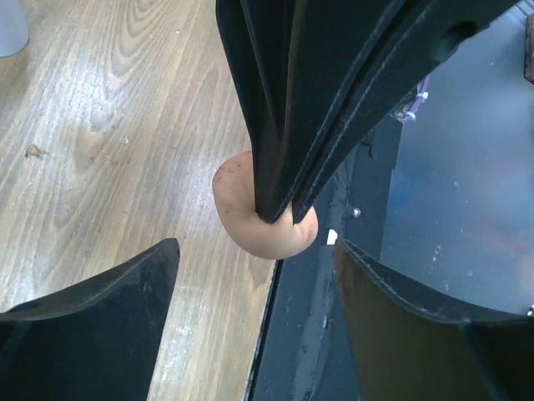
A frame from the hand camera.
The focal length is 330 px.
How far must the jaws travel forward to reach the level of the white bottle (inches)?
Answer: Approx. 6 inches.
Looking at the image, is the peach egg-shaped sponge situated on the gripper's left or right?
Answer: That's right.
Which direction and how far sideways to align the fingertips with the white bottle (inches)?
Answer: About 7 inches left, I think.
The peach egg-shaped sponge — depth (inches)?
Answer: Somewhere near 5 inches.
